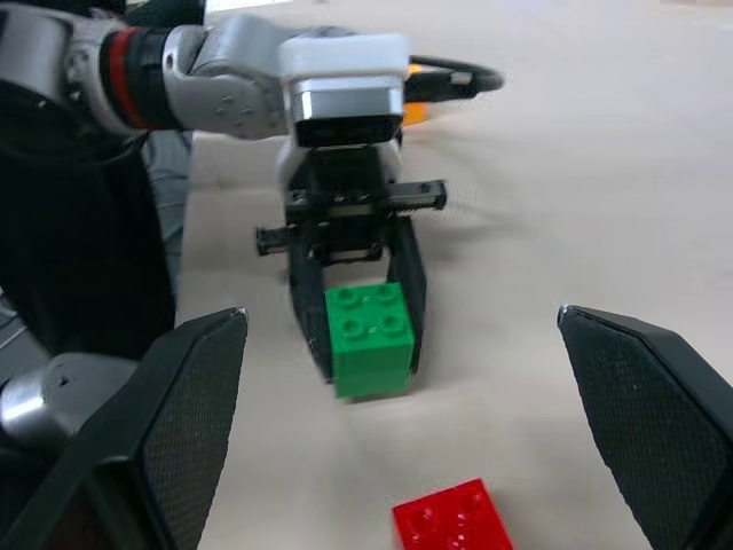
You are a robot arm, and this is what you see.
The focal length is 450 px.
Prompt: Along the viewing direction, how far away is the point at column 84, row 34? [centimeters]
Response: 25.8 cm.

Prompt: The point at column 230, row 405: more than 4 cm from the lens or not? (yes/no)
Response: Yes.

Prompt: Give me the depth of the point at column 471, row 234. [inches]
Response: 10.6 in.

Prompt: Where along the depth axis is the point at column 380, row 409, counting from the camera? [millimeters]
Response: 199 mm.

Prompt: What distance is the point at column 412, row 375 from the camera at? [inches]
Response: 8.2 in.

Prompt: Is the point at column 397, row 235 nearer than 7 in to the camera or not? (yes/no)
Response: No.

